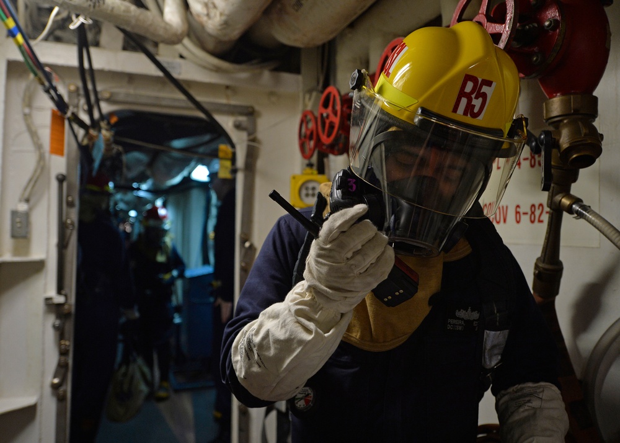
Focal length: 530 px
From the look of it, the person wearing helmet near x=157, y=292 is 3885 mm from the camera.
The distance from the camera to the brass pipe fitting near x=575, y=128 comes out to 980 mm.
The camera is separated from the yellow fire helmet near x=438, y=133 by 849 mm.
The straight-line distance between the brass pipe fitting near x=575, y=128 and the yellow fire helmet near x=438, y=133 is 316 mm.
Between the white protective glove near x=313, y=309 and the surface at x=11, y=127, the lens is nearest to the white protective glove near x=313, y=309.
